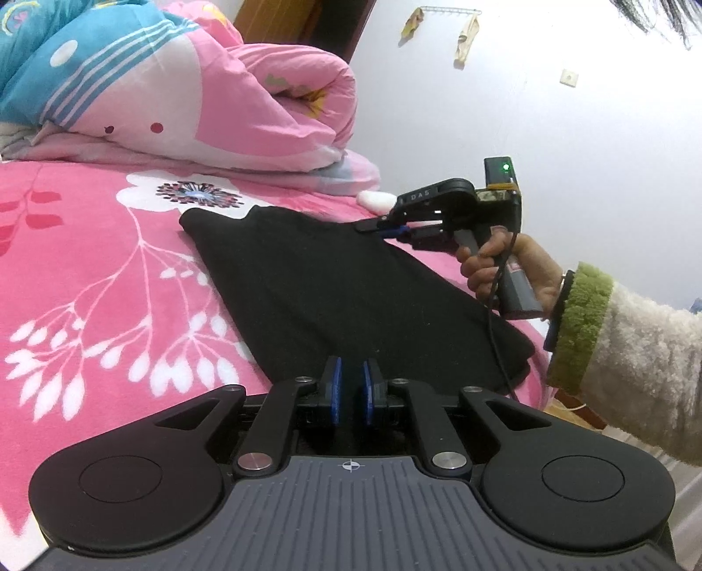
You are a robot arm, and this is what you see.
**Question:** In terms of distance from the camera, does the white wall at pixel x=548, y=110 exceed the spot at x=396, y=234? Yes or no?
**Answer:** Yes.

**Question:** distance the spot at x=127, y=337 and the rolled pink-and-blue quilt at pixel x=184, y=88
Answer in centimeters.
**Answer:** 41.4 centimeters.

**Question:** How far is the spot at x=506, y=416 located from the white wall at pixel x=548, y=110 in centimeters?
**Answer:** 156.6 centimeters.

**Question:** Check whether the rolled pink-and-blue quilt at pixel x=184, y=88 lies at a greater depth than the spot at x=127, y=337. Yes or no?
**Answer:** Yes.

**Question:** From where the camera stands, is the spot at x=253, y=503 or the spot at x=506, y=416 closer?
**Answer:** The spot at x=253, y=503.

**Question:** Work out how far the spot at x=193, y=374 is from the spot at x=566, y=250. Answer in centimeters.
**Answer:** 144.5 centimeters.

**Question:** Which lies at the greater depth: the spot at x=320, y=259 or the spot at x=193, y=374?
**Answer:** The spot at x=320, y=259.

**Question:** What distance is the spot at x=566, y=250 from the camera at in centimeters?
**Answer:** 117.7 centimeters.

